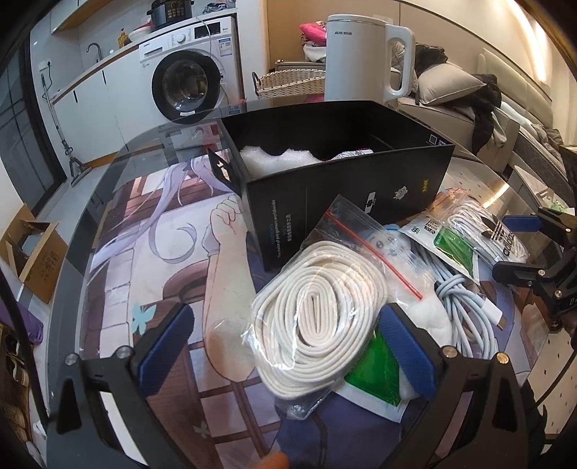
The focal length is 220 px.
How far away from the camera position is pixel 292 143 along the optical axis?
0.690 ft

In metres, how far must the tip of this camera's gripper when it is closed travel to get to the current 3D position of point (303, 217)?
0.05

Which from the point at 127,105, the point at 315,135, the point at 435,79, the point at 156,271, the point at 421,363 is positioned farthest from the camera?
the point at 127,105

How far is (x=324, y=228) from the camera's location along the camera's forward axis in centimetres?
13.7

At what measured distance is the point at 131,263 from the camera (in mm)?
161

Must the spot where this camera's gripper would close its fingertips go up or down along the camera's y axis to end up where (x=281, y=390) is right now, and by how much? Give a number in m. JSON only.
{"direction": "down", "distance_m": 0.032}

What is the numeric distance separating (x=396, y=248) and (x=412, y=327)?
2.54 inches

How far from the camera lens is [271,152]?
8.21 inches

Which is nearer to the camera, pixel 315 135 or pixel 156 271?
pixel 156 271

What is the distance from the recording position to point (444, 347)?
0.205ft

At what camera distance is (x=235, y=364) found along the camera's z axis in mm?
111

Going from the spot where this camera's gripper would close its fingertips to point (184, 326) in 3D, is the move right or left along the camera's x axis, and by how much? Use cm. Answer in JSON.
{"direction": "left", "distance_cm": 5.1}

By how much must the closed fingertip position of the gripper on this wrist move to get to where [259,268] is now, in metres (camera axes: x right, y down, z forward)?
(-0.020, -0.015, 0.025)

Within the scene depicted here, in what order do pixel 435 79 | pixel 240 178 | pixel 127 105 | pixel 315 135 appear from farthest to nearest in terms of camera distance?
pixel 127 105 > pixel 435 79 > pixel 315 135 > pixel 240 178

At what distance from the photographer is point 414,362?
66 mm

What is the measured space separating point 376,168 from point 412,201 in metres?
0.07

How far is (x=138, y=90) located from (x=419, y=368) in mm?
1725

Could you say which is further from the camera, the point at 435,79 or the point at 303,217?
the point at 435,79

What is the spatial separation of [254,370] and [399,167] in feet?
0.51

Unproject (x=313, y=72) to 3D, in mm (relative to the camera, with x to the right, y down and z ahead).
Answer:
(161, -1037, 1085)

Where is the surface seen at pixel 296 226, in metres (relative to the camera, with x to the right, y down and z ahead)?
(0.005, -0.008, 0.135)

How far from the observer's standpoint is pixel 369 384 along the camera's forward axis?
9.6 cm

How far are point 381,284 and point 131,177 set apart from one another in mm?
356

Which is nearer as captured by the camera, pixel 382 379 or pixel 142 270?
pixel 382 379

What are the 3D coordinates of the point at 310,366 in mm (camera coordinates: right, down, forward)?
(10, 55, 85)

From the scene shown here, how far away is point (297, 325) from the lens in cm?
10.0

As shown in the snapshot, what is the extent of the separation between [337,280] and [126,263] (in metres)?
0.18
